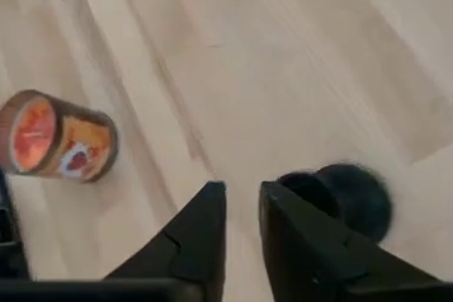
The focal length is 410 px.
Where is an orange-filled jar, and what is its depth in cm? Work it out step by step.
Location: (55, 137)
Opposite edges: (51, 176), (60, 100)
Apparent size = sqrt((60 - 51)^2 + (176 - 100)^2) = 77 px
Actual size ≈ 6.9 cm
Distance = focal length * actual size / apparent size = 410 * 6.9 / 77 = 36.7 cm
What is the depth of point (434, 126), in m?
0.302
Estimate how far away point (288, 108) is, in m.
0.352
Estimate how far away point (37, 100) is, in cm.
35.9
